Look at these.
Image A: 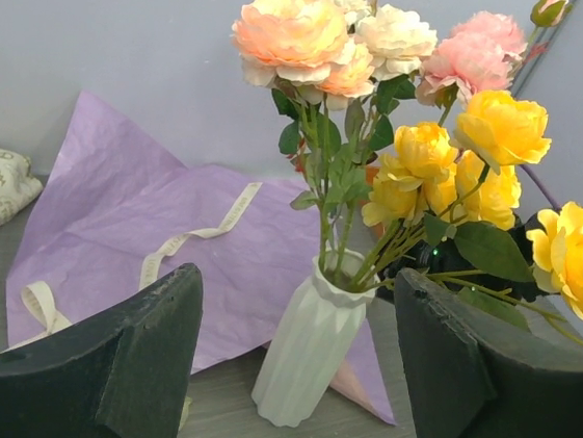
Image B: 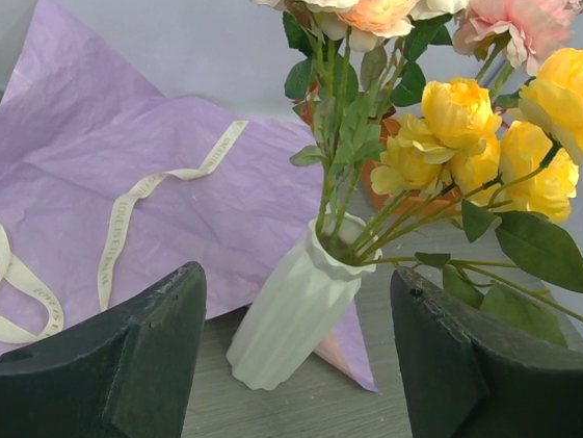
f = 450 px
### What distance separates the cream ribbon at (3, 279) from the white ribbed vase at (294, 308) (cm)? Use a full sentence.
The direct distance between the cream ribbon at (3, 279) and the white ribbed vase at (294, 308) works out to 32.4 centimeters.

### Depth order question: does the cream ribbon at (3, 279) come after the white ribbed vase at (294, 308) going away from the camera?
yes

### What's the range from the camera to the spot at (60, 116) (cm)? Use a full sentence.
The camera sees the spot at (60, 116) at a depth of 63.4 centimeters.

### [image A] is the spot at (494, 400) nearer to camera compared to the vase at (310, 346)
yes

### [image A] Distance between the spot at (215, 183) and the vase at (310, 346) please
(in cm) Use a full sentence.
The spot at (215, 183) and the vase at (310, 346) sit about 49.3 centimeters from each other.

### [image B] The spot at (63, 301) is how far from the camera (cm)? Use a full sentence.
The picture puts the spot at (63, 301) at a depth of 49.2 centimeters.

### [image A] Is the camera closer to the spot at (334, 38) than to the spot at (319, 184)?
yes

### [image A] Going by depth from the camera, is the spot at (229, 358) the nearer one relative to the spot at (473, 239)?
no

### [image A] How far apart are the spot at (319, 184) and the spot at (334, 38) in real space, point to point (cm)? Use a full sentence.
Between the spot at (319, 184) and the spot at (334, 38), the distance is 12.7 centimeters.

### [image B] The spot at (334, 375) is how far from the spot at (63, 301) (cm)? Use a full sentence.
The direct distance between the spot at (63, 301) and the spot at (334, 375) works out to 33.1 centimeters.

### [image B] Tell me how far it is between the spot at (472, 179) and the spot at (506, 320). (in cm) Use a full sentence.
Between the spot at (472, 179) and the spot at (506, 320), the distance is 8.3 centimeters.

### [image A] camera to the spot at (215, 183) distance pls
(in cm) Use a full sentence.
Looking through the camera, the spot at (215, 183) is about 87.8 centimeters away.

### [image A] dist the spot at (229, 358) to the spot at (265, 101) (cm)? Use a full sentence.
In the real scene, the spot at (229, 358) and the spot at (265, 101) are separated by 49.4 centimeters, point to point.

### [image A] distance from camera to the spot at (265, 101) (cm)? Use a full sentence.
Relative to the camera, the spot at (265, 101) sits at a depth of 85.8 centimeters.

